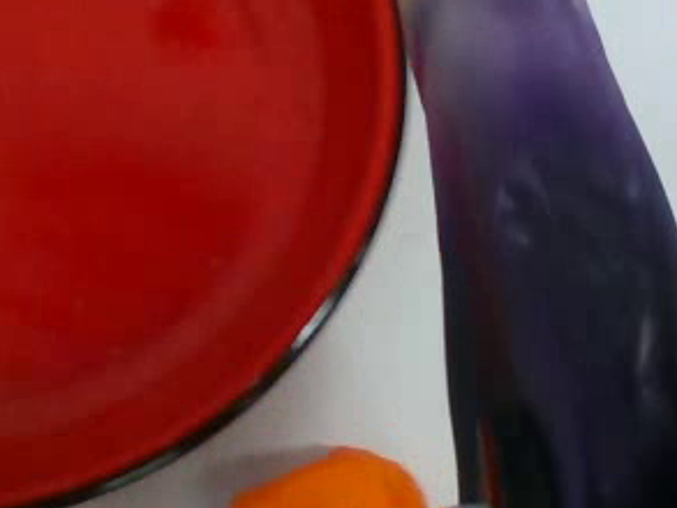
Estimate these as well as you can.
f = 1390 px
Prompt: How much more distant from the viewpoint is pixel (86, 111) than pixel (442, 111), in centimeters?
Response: 21.4 cm

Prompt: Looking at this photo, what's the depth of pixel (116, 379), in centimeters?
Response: 38.9 cm

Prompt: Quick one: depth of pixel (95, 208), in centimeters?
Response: 40.8 cm

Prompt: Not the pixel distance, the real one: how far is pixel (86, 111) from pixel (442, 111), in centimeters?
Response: 23.2 cm

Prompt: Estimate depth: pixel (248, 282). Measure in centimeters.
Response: 39.6 cm

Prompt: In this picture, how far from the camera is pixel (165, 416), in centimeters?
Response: 37.7 cm

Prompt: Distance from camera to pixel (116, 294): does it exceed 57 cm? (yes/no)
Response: no

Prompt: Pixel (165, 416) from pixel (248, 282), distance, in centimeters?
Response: 4.6 cm

